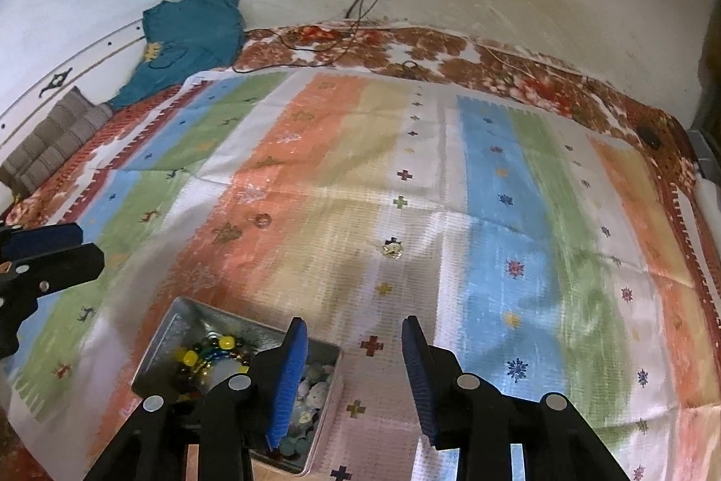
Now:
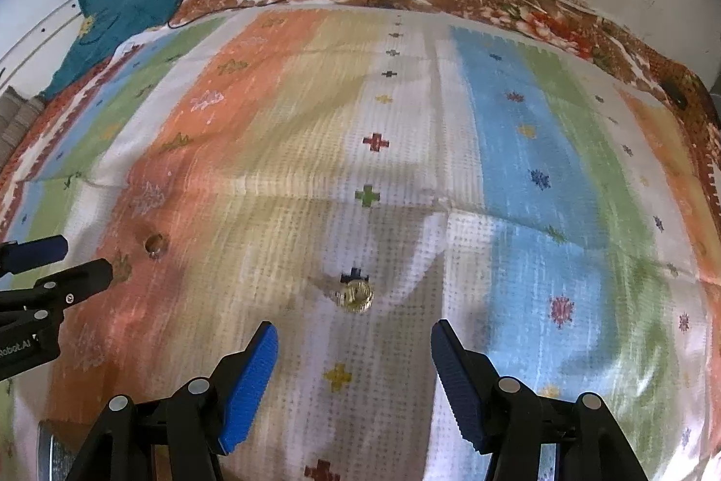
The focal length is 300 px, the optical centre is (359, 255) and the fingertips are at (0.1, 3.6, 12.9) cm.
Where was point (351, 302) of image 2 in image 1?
[391, 253]
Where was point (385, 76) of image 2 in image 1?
[410, 135]
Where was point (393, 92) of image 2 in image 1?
[415, 146]
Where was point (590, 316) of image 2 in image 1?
[537, 275]
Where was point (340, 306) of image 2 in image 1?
[385, 255]
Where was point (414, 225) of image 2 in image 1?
[426, 217]
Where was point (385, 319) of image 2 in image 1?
[410, 262]
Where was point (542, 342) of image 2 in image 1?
[503, 285]
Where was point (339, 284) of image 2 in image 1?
[384, 245]
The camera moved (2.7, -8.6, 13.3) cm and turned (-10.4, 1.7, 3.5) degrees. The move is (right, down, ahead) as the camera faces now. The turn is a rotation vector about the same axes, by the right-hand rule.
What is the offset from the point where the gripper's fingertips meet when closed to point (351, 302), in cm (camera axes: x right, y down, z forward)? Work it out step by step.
In image 1: (391, 253)
Lens distortion: small
With the camera's turn undone = (391, 253) rotated by (10.4, -1.7, -3.5) degrees = (381, 196)
Disparity in y = 196 − 302 = -106 px
Pixels from centre = 196 − 255 = -59 px
Depth = (focal length × move down − pixels from centre × move ahead) ÷ disparity = (300 × (-8.6) − (-59) × 13.3) ÷ (-106) = (-2580 − (-784.7)) ÷ (-106) = -1795.3 ÷ (-106) = 16.9 cm
Right of the camera = (x − centre x) × depth ÷ focal length = (351 − 359) × 16.9 ÷ 300 = -0.5 cm
Down from the camera = (y − centre y) × depth ÷ focal length = (302 − 255) × 16.9 ÷ 300 = 2.6 cm
Offset = (right, down, depth) − fingertips = (-0.5, 2.6, 16.9) − (0.1, 3.6, 12.9) = (-0.6, -1.0, 4.0) cm
Is that point where the fingertips would close? no
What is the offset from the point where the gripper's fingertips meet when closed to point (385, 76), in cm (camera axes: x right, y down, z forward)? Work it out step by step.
In image 1: (410, 135)
Lens distortion: too large to triangulate
Estimated depth ≈ 26.7 cm
Right of the camera ≈ 2.7 cm
Down from the camera ≈ -18.3 cm
Offset = (right, down, depth) − fingertips = (2.7, -18.3, 26.7) − (0.1, 3.6, 12.9) = (2.6, -21.9, 13.8) cm
Is that point where the fingertips would close? no
